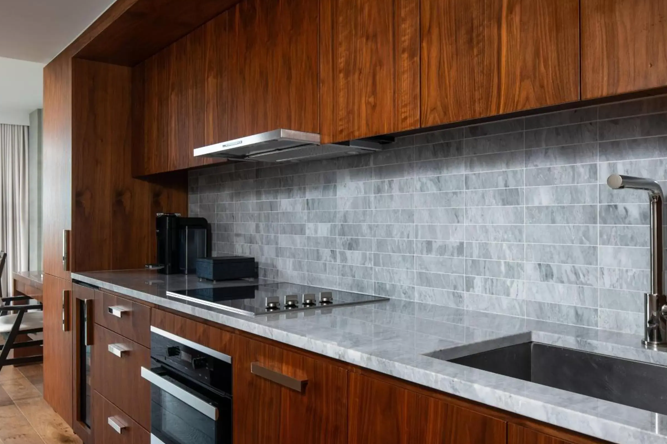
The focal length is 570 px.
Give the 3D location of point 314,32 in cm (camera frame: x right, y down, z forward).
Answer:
(-7, -65, 196)

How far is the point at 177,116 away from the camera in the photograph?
282cm

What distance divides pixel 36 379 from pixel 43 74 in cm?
227

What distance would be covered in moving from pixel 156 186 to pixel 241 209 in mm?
705

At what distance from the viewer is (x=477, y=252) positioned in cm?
183

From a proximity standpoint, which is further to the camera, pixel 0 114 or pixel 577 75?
pixel 0 114

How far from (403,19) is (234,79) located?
98cm

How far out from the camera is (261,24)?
2.24m

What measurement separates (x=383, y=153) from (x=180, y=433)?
4.15 feet

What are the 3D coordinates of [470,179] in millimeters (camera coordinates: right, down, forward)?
(443, -136, 1859)

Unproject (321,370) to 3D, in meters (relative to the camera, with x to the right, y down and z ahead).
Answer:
(-0.03, 0.36, 1.37)

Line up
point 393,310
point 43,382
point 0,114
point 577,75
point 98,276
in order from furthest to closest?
point 0,114
point 43,382
point 98,276
point 393,310
point 577,75

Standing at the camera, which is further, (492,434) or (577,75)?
(577,75)

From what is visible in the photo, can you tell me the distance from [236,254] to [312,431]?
1704mm

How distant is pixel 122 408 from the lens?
2.46m

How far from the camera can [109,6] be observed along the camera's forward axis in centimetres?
266

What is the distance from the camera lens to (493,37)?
1377mm

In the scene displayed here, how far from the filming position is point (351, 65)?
1.79 meters

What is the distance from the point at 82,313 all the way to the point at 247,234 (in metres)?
0.99

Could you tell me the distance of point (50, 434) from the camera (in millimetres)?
3143

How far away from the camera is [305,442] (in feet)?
4.65

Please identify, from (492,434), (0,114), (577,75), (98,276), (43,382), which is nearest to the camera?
(492,434)
